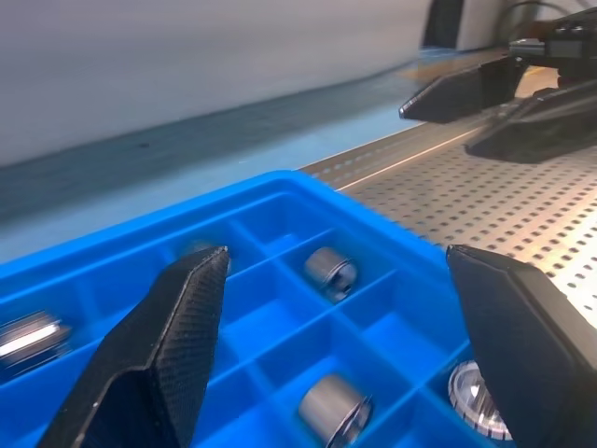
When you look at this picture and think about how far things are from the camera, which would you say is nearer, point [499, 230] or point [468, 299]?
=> point [468, 299]
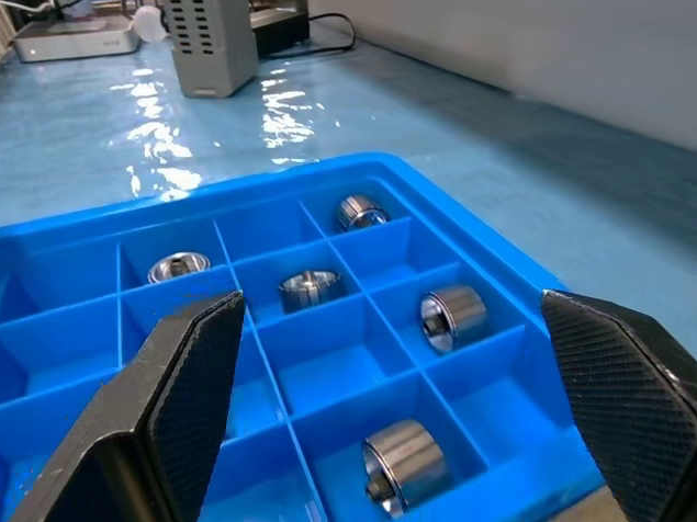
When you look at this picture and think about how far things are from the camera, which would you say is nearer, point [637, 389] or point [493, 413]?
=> point [637, 389]
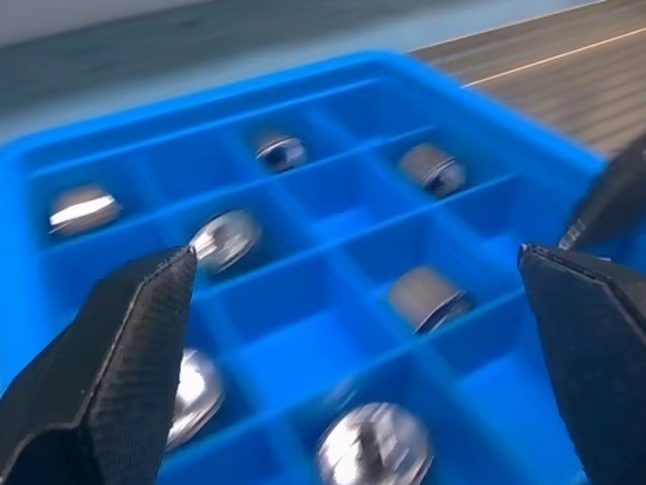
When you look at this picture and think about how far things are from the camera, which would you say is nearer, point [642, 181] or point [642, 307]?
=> point [642, 307]
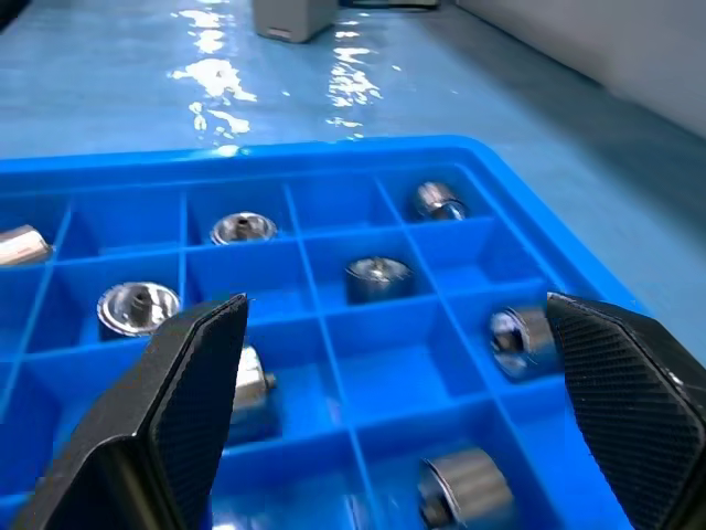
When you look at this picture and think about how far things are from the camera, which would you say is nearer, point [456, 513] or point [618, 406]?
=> point [618, 406]
